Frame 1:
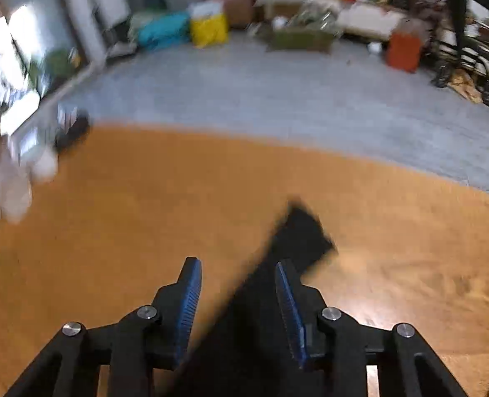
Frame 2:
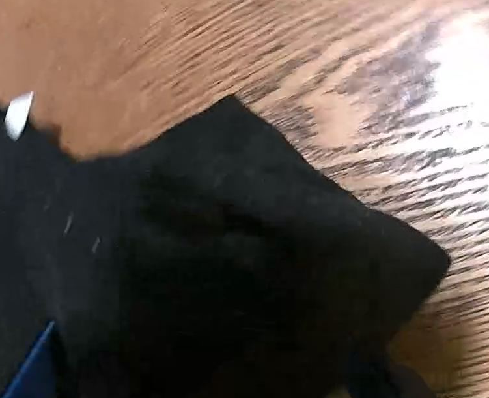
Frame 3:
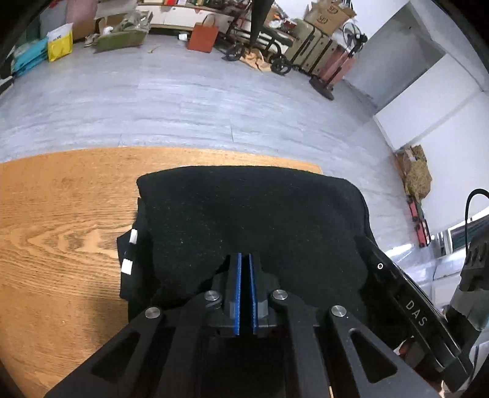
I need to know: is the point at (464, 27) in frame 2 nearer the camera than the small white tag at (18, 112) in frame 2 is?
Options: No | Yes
Yes

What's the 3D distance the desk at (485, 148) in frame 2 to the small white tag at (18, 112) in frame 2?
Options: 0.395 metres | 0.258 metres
0.258 metres

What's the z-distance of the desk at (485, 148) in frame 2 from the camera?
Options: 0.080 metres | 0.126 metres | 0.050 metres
0.126 metres

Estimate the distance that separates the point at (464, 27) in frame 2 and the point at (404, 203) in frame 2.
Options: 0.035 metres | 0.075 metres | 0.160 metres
0.075 metres

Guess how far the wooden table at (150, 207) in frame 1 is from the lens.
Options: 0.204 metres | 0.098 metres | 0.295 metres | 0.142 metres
0.295 metres

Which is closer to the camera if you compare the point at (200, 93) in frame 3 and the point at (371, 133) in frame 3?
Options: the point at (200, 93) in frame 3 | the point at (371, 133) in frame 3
the point at (200, 93) in frame 3

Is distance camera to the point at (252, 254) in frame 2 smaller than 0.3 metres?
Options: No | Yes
Yes

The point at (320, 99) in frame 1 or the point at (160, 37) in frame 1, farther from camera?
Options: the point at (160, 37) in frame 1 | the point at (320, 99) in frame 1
the point at (160, 37) in frame 1

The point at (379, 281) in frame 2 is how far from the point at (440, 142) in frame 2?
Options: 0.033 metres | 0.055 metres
0.055 metres

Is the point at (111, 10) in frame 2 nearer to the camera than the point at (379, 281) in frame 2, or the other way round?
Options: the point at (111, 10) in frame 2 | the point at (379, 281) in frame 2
the point at (379, 281) in frame 2

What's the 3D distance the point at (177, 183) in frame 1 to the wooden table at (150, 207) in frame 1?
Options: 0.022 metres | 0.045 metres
0.045 metres

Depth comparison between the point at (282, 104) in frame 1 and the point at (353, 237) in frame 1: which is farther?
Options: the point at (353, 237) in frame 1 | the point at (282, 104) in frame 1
the point at (282, 104) in frame 1

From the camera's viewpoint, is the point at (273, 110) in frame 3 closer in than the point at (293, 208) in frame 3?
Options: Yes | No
No

